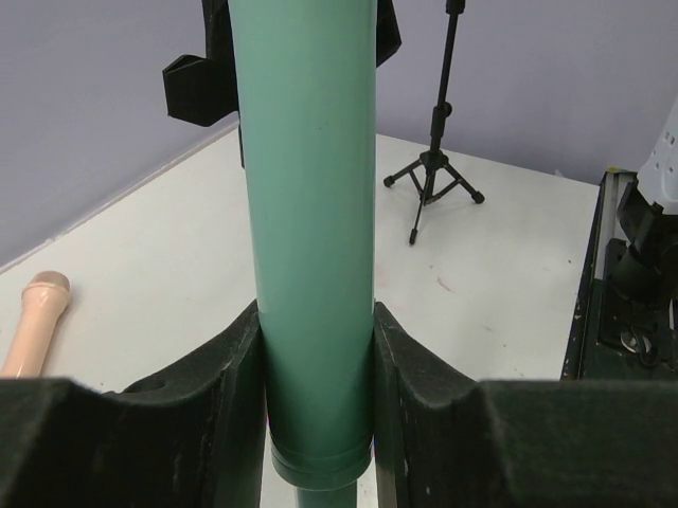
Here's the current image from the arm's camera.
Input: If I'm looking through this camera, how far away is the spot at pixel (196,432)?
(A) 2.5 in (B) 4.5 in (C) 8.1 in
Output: (A) 2.5 in
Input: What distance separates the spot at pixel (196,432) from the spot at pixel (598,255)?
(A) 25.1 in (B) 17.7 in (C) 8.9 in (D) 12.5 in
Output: (A) 25.1 in
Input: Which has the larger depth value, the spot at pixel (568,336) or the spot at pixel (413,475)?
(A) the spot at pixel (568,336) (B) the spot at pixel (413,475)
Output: (A) the spot at pixel (568,336)
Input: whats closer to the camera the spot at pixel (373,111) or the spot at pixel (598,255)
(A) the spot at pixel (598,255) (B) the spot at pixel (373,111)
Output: (B) the spot at pixel (373,111)
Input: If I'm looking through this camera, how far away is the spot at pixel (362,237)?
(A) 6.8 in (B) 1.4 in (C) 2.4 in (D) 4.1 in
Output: (D) 4.1 in
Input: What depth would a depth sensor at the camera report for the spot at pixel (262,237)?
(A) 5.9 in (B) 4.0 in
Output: (B) 4.0 in
